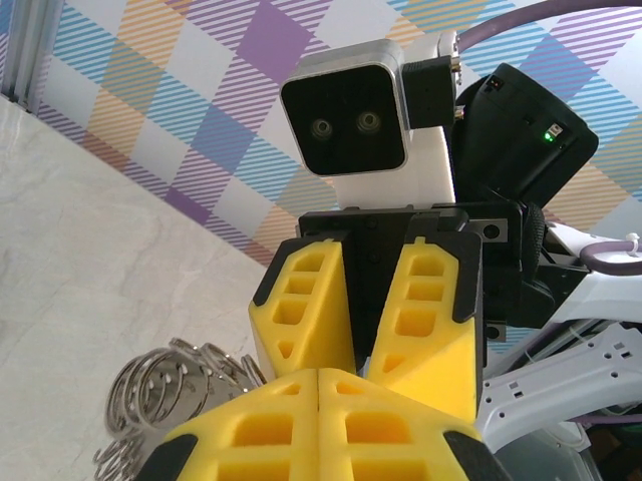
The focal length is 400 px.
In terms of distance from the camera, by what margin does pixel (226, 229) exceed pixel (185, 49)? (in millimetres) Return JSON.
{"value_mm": 136}
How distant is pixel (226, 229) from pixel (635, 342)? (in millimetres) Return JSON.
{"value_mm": 613}
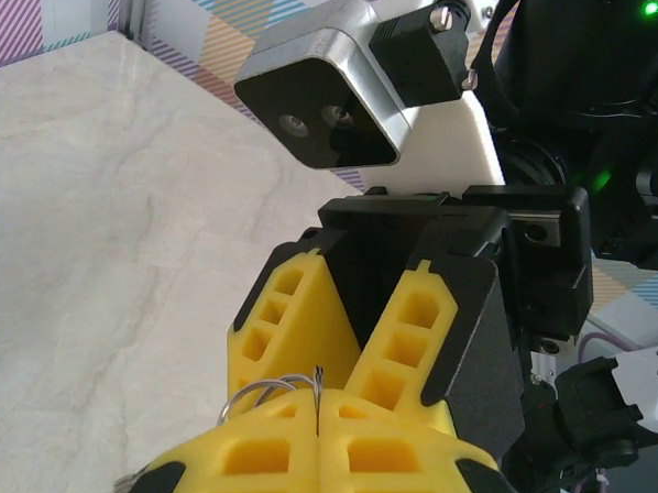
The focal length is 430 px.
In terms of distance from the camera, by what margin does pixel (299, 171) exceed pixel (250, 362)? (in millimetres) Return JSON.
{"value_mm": 506}
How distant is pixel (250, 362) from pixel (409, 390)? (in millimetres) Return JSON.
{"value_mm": 53}
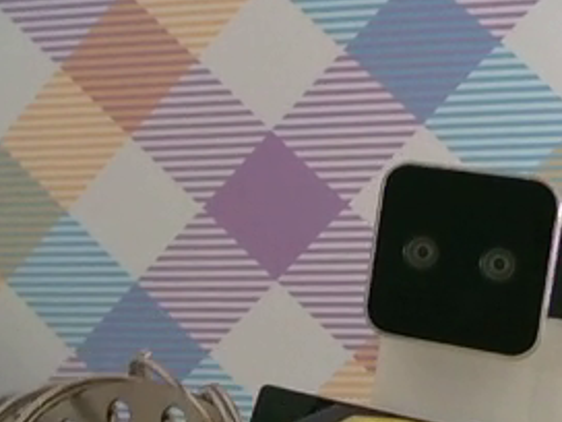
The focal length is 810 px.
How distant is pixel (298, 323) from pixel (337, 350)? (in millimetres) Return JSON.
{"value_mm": 39}
